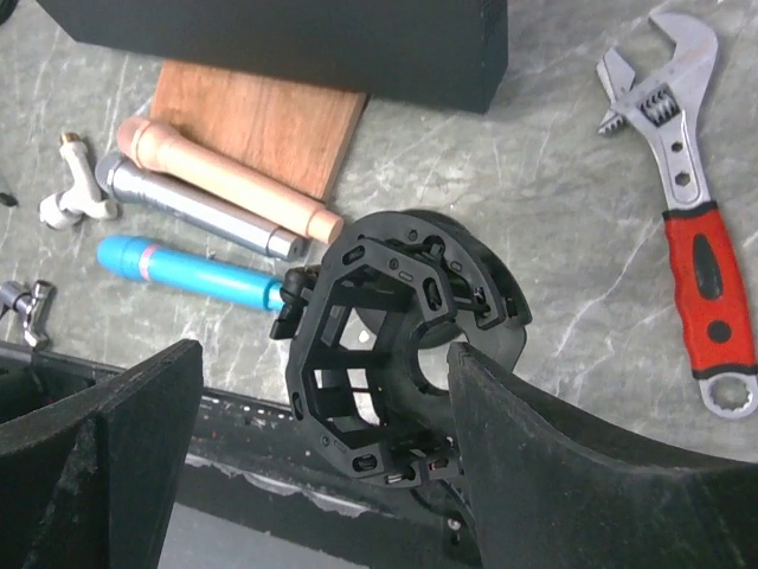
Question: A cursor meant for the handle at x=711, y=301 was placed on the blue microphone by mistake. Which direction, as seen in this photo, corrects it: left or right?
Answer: Right

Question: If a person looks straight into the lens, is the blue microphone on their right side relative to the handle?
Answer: Yes

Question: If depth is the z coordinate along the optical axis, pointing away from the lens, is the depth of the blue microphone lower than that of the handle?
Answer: No

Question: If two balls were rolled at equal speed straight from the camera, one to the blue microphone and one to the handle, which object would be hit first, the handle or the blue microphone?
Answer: The handle

